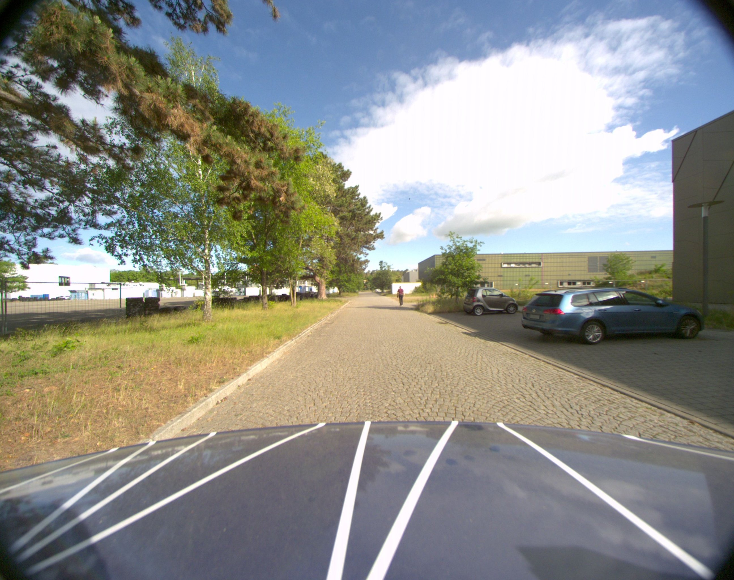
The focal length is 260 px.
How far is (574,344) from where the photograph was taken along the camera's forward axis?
743 centimetres

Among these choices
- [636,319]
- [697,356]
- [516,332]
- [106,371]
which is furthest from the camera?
[516,332]

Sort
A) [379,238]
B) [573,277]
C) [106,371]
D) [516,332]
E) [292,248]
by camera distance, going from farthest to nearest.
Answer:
[573,277] > [379,238] > [292,248] > [516,332] > [106,371]

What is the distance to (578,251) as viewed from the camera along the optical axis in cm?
6918

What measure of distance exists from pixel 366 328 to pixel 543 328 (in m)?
6.33

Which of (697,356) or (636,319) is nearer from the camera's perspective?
(697,356)

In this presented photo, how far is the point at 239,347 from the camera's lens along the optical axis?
20.4 feet

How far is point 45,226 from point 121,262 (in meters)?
2.07

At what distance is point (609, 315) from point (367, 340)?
6623 millimetres

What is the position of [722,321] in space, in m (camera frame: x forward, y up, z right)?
(8.44, -0.93, 11.59)

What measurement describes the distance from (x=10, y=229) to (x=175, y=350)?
612cm

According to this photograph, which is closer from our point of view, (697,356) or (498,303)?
(697,356)

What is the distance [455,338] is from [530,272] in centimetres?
7342

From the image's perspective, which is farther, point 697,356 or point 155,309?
point 155,309

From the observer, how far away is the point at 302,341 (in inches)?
339

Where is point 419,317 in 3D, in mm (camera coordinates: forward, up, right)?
(15294, -1439, 3013)

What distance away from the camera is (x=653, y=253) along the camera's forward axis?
228 ft

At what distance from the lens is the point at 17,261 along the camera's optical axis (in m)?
7.46

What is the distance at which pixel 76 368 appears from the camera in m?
4.14

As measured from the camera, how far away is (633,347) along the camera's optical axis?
6.80m

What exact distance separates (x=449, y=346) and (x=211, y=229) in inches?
466

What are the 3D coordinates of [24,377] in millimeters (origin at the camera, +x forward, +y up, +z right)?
(4252, -1389, -5675)

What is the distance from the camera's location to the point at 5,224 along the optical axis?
7.29 metres
